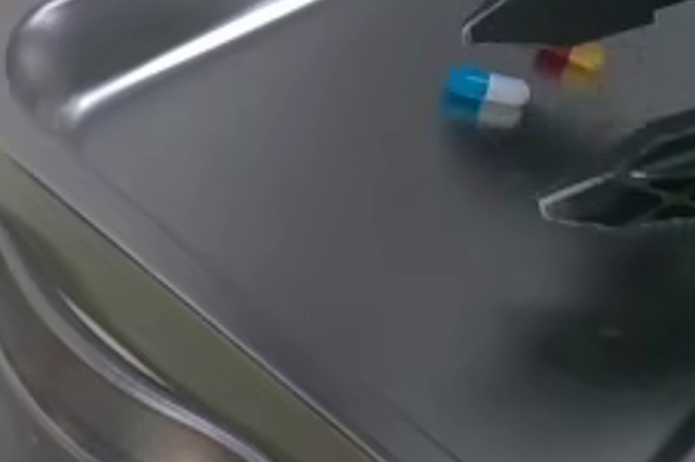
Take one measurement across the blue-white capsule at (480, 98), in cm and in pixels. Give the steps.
True size ≈ 2.2 cm
Opposite edges: (444, 91), (525, 107)
Size in the image = sqrt((525 - 444)^2 + (107 - 91)^2) = 83 px
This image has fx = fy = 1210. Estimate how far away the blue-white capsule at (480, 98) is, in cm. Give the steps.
Depth = focal length * true size / size in the image = 1210 * 2.2 / 83 = 32.1 cm
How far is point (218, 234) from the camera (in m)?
0.27
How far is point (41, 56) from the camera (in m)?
0.28
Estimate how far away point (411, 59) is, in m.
0.34
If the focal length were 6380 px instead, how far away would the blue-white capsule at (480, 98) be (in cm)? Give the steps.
Depth = focal length * true size / size in the image = 6380 * 2.2 / 83 = 169.1 cm
